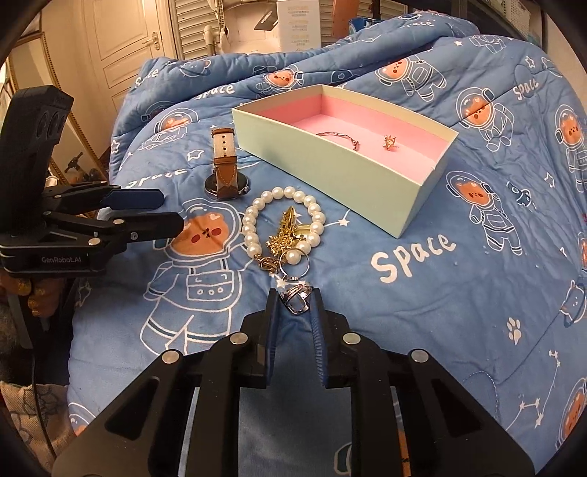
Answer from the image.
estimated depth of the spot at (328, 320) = 9 cm.
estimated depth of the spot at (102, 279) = 12 cm.
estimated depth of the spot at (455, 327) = 10 cm.
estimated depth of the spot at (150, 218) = 13 cm.
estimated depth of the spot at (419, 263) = 14 cm.
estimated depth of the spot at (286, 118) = 26 cm.
